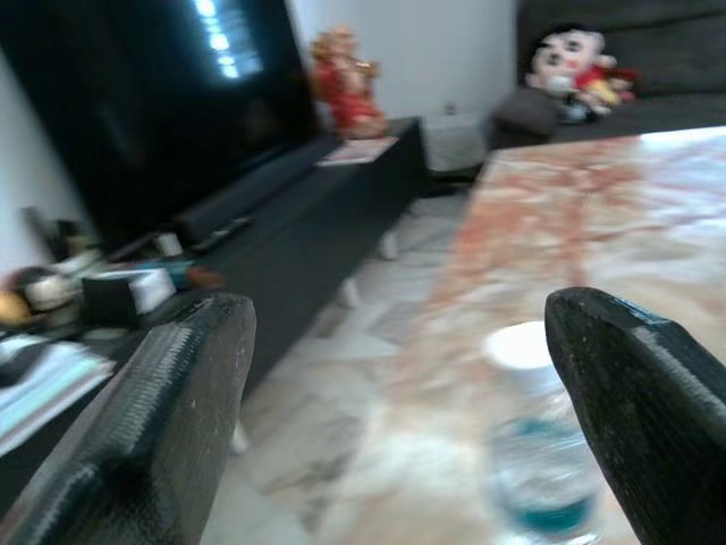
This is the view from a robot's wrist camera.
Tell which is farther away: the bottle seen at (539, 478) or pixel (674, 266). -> Pixel (674, 266)
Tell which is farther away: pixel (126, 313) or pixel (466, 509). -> Pixel (126, 313)
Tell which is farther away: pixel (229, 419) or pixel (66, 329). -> Pixel (66, 329)
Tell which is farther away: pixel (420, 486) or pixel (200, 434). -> Pixel (420, 486)
